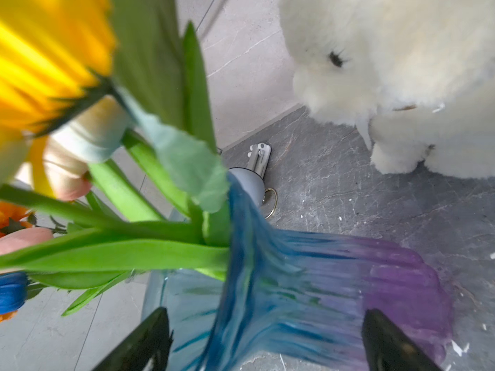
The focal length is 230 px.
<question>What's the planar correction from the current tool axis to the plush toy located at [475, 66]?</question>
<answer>right 84 millimeters / up 85 millimeters</answer>
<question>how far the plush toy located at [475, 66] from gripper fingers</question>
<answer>128 millimeters</answer>
